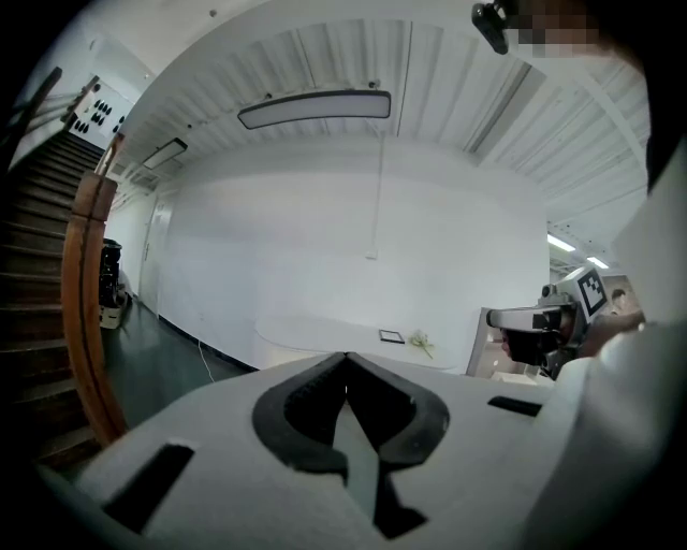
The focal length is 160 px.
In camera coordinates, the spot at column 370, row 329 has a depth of 1.2m.
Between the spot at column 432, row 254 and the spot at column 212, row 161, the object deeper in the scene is the spot at column 212, row 161.
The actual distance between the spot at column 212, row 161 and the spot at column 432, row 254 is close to 3.2m.
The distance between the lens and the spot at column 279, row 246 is 1.4m.
